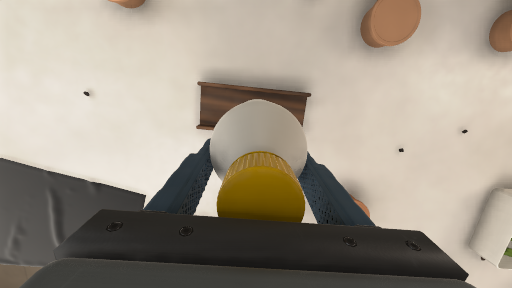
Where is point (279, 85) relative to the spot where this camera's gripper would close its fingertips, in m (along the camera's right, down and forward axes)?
(0.053, -0.142, 0.230)

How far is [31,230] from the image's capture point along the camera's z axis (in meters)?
0.52

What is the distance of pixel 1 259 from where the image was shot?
0.54 m

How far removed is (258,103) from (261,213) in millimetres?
95

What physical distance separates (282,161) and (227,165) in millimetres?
44

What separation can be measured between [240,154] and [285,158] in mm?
28

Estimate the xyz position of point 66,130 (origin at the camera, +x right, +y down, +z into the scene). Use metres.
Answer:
(-0.445, -0.032, 0.455)

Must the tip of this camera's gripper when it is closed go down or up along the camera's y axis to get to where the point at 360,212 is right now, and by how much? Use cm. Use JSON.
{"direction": "down", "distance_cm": 2.8}

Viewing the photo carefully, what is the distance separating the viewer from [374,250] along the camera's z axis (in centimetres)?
6.8

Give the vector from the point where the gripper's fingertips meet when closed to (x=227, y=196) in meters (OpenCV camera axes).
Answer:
(-0.012, 0.012, -0.128)

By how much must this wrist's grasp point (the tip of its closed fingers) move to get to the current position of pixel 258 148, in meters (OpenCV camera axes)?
(0.002, -0.007, -0.095)

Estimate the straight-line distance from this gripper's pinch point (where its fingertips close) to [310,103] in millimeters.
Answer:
291

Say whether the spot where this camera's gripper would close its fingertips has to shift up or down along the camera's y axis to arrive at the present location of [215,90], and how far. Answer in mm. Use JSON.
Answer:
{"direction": "up", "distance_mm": 128}

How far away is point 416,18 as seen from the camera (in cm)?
36.4

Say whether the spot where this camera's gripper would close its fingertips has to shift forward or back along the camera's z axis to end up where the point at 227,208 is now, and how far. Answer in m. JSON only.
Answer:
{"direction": "back", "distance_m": 0.127}

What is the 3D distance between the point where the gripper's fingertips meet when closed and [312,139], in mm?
296

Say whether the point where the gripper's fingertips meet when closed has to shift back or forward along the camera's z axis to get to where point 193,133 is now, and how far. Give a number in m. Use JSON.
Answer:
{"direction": "forward", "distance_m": 0.254}

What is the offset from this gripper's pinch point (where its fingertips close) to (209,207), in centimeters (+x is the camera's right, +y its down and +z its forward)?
(-12.2, 15.8, 30.2)

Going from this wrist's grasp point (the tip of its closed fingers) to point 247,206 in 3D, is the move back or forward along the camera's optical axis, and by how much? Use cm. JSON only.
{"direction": "back", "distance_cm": 12.7}

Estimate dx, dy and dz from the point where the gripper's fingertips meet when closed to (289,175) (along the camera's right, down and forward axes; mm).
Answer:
(14, 3, -129)
